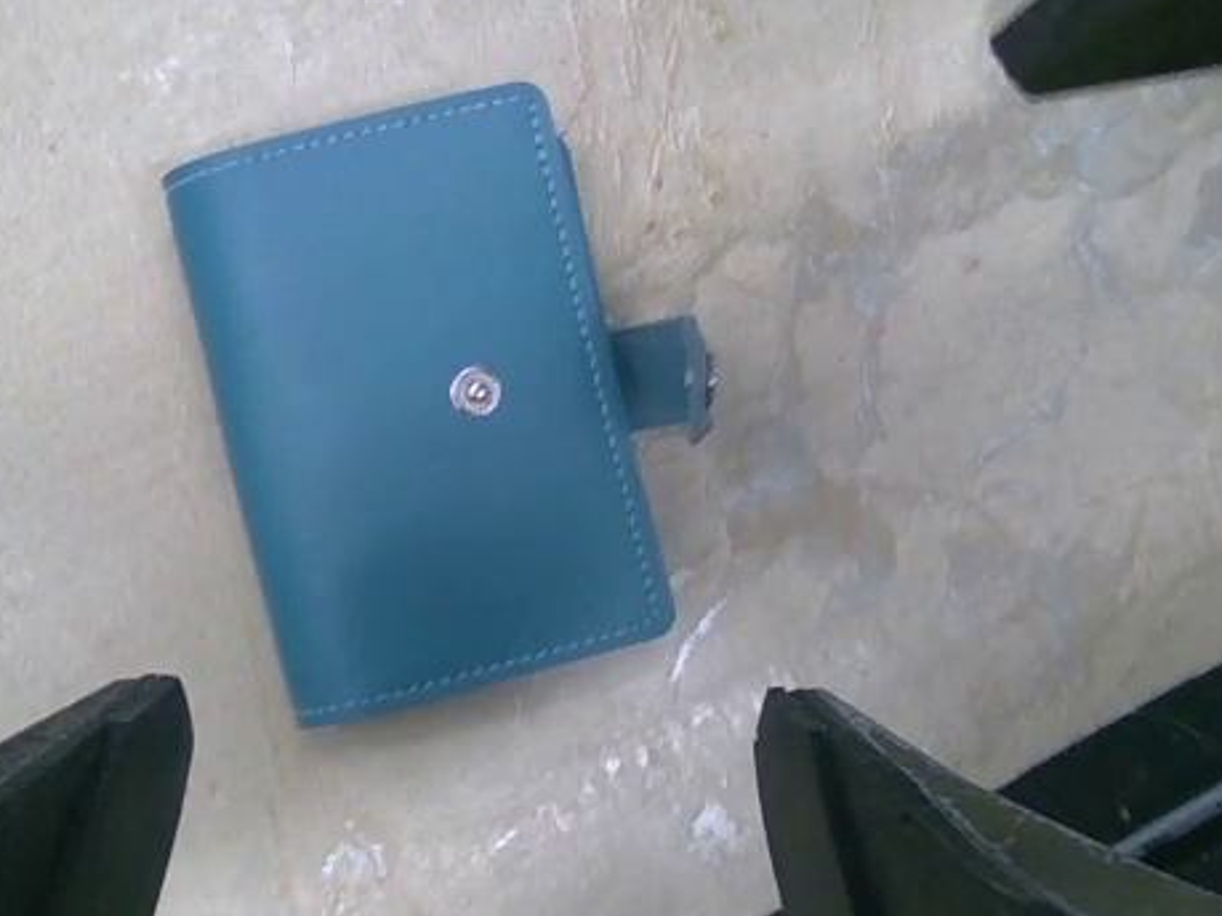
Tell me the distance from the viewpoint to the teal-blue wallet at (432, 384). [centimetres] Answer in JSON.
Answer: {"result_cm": 21}
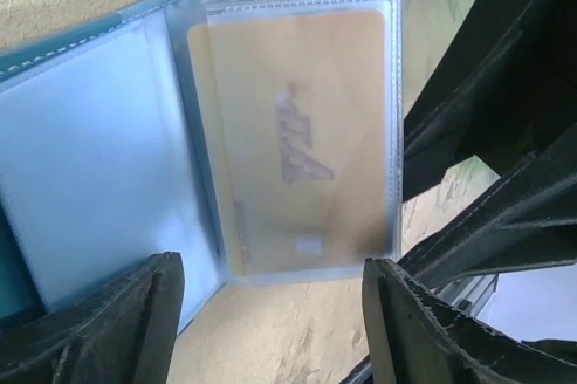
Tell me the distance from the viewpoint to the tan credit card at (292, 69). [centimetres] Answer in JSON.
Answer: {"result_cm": 13}
